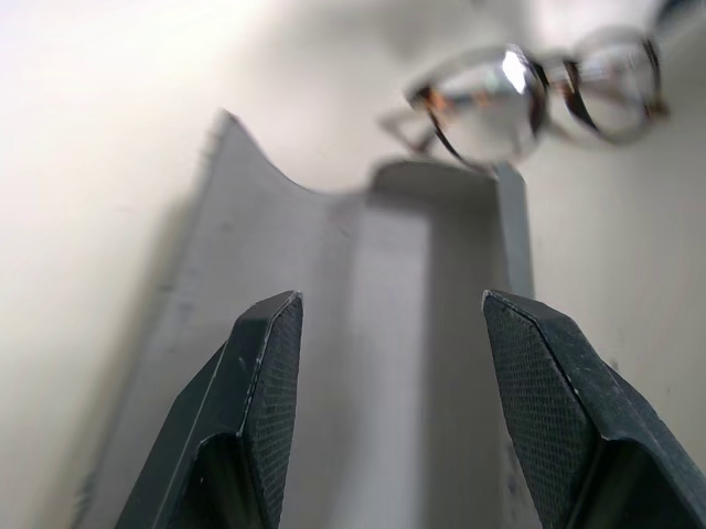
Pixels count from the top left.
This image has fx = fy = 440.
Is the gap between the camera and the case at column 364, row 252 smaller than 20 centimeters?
Yep.
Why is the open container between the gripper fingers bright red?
It isn't red; it's grey.
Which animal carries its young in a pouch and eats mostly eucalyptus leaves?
The koala carries its young in a pouch and eats mostly eucalyptus leaves.
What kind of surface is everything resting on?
A plain, pale off-white surface
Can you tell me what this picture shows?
Between two dark gripper fingers is an open grey container with a curved edge, and a blurry pair of glasses lies behind it on a pale surface.
